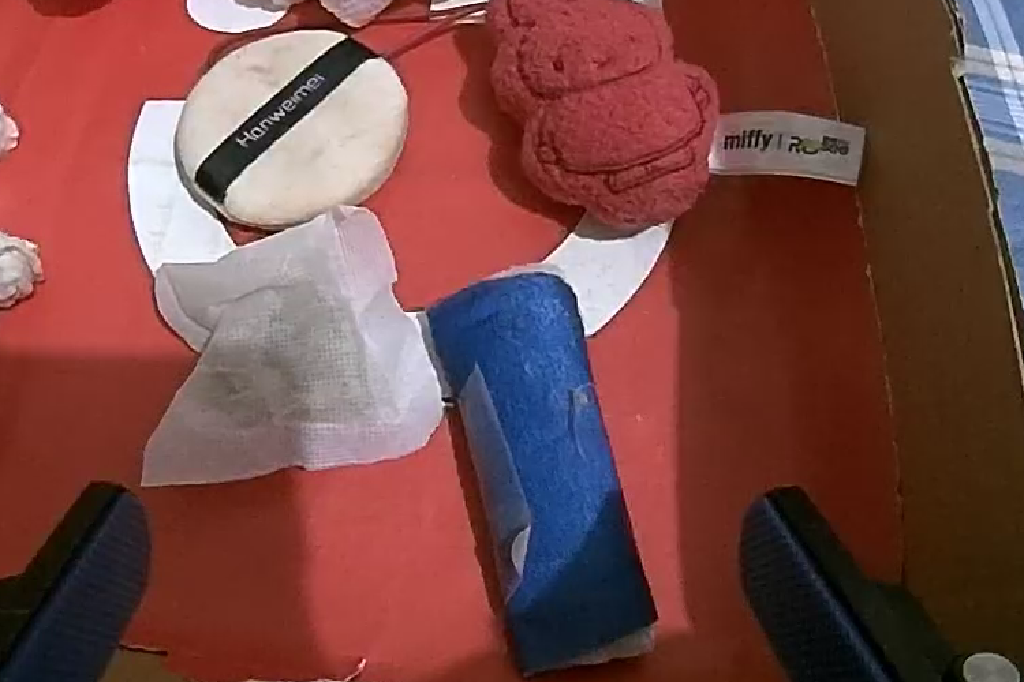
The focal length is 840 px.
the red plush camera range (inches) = 6.7
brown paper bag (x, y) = not found
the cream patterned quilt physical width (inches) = no cream patterned quilt in this image
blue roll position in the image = (x=542, y=464)
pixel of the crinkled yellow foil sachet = not in view
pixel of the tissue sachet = (x=298, y=360)
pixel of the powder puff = (x=298, y=127)
